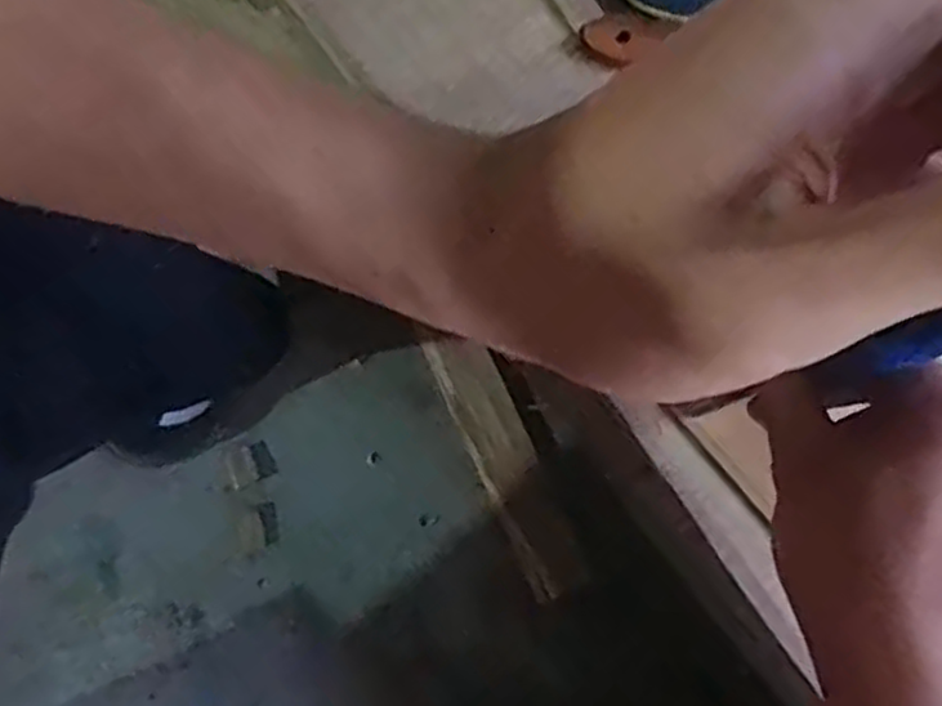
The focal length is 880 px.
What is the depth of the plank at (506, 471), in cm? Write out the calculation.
Opposite edges: (448, 341), (565, 597)
True size ≈ 22.4 cm
Size in the image = √((565 − 448)² + (597 − 341)²) = 281 px
Distance from the camera = focal length × true size / size in the image = 880 × 22.4 / 281 = 70.1 cm
